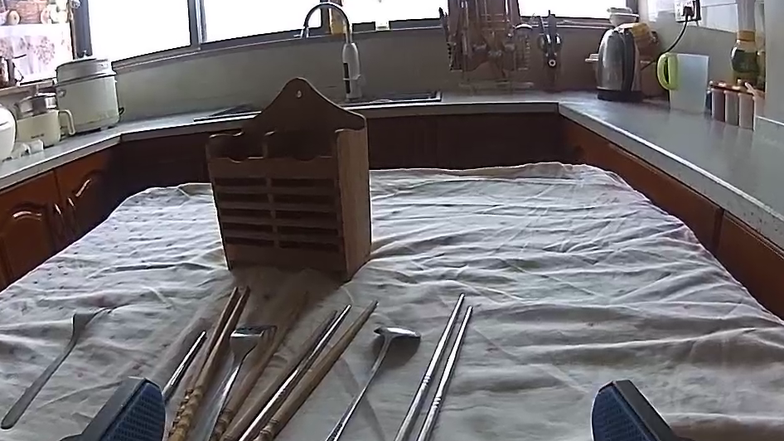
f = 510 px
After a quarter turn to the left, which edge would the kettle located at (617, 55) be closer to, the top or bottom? top
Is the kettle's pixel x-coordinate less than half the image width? no
